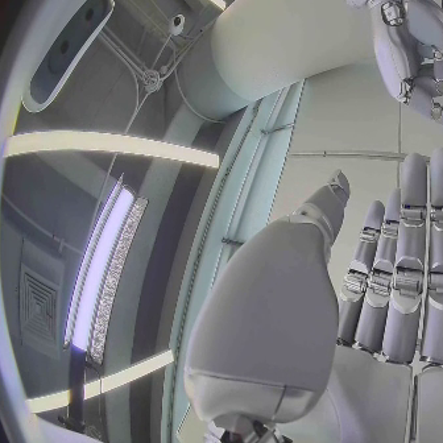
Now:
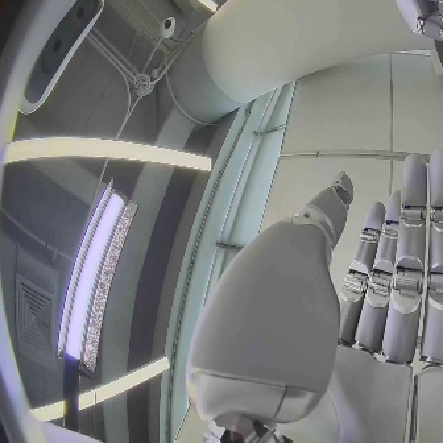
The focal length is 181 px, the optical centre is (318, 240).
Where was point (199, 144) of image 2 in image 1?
[207, 141]
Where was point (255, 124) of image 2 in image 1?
[262, 122]
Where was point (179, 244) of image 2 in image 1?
[186, 239]
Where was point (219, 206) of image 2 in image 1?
[226, 203]
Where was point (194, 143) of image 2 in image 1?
[202, 139]
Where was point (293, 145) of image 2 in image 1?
[300, 144]
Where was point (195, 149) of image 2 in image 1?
[203, 146]
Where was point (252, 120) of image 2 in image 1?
[260, 118]
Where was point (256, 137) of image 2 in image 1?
[263, 135]
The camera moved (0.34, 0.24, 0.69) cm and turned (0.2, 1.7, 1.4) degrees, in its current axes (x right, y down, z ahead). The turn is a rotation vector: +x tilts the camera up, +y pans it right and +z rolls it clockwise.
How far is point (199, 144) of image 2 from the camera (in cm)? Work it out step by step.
In image 1: (207, 141)
Lens distortion: too large to triangulate
Depth by eye: about 165.9 cm
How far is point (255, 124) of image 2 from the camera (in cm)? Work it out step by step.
In image 1: (262, 122)
Lens distortion: too large to triangulate
Depth by eye: about 169.4 cm
